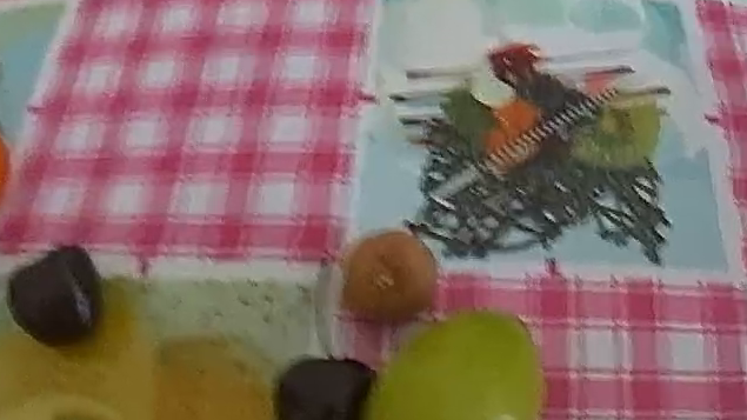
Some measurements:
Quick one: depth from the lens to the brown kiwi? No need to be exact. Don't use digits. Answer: nineteen centimetres
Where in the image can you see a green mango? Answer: column 455, row 412
